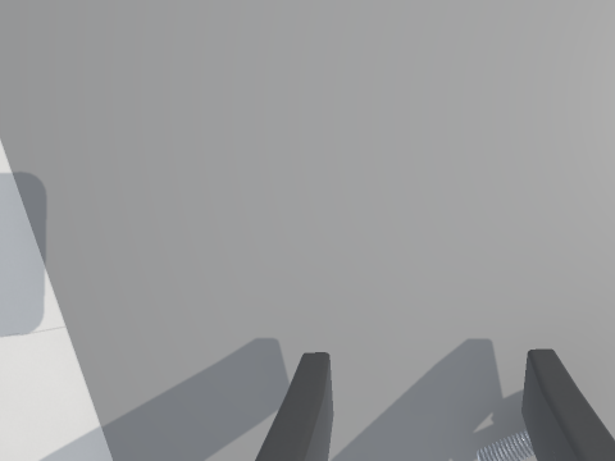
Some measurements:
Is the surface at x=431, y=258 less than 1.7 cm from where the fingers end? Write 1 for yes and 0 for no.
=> 0
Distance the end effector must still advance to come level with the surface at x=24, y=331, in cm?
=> Approximately 4.1 cm.
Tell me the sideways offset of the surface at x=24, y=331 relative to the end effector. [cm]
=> It comes to 13.2 cm to the left.
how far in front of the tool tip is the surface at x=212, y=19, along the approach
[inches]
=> I'd say 2.3 in.
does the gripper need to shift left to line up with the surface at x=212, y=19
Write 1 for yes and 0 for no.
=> 1
